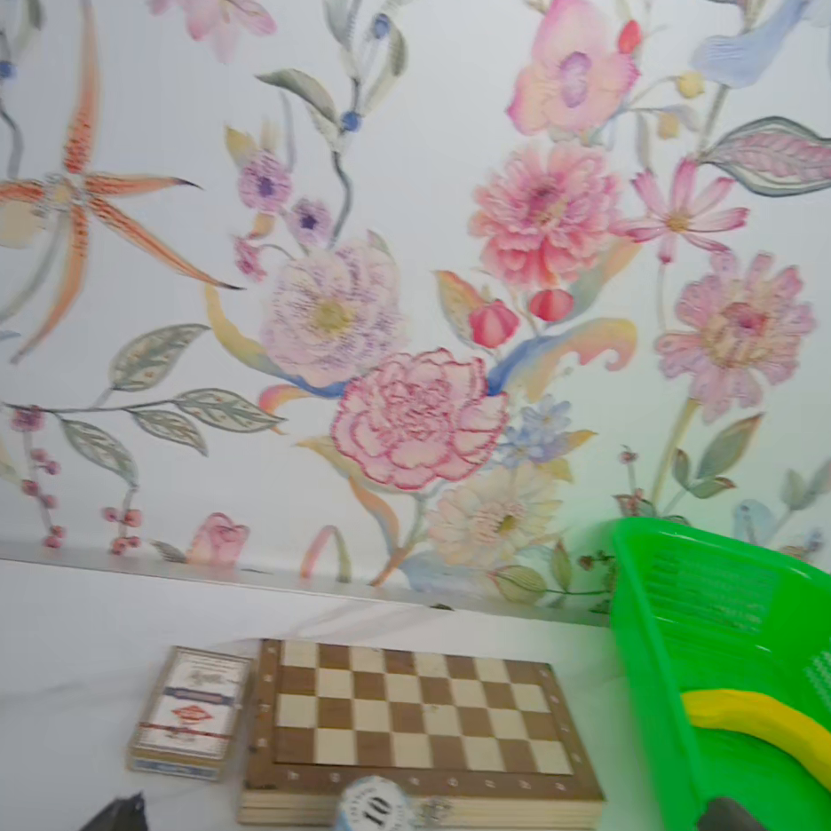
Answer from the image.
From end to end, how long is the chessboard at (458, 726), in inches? 9.2
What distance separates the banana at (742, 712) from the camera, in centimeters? 51.1
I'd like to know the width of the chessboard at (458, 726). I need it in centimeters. 12.0
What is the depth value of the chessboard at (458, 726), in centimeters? 42.6
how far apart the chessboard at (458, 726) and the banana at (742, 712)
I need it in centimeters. 26.3
